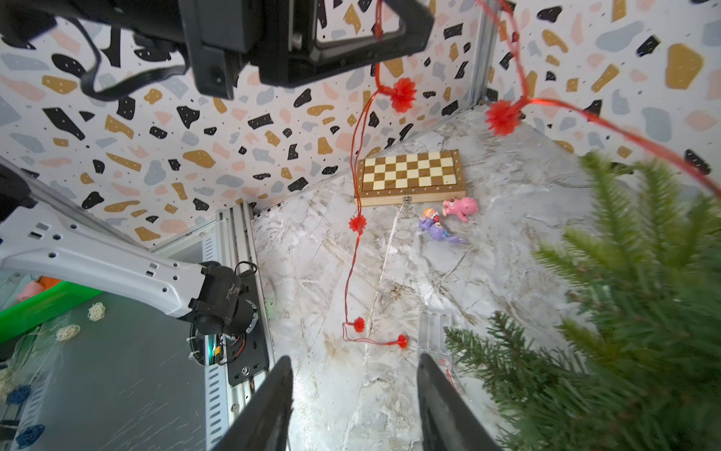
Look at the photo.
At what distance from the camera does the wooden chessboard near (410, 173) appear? 22.7 in
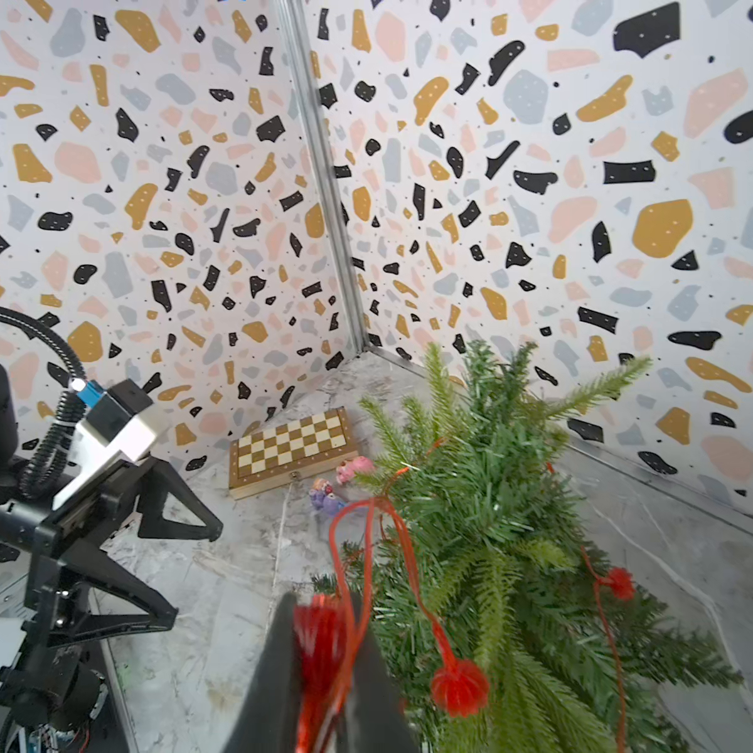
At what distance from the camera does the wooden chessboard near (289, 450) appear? 31.0 in
